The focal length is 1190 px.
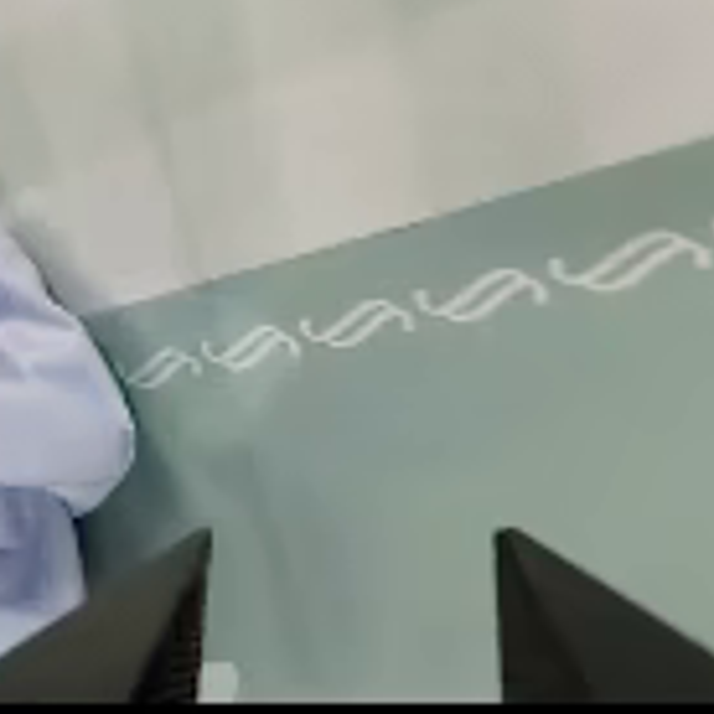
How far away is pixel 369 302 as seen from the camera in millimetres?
280

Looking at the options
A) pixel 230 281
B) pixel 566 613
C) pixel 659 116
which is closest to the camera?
pixel 566 613

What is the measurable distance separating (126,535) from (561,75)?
0.19 m

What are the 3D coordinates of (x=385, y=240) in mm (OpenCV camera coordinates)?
(7, -27, 273)

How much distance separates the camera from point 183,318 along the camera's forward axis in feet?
1.05

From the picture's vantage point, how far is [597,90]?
0.23 m

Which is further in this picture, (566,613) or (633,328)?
(633,328)

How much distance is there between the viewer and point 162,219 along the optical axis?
317 mm

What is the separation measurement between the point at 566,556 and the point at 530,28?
11.3 centimetres

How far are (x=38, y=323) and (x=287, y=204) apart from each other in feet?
0.30

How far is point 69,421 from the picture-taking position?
1.092 feet

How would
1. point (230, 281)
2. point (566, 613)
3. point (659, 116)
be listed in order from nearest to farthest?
point (566, 613) < point (659, 116) < point (230, 281)

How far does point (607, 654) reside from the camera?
0.14 meters

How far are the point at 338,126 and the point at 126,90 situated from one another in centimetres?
7.2

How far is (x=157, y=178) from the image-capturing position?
31.4 centimetres

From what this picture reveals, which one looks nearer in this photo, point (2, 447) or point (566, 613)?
point (566, 613)

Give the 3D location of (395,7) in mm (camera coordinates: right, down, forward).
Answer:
(8, -76, 258)

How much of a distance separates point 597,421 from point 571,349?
0.053 ft

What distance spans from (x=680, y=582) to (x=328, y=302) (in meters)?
0.10

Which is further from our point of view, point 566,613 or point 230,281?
point 230,281

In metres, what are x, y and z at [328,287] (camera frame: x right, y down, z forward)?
(-0.007, -0.017, 0.287)

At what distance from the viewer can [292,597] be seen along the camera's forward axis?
0.32 meters

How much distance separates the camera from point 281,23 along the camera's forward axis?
27.8 cm
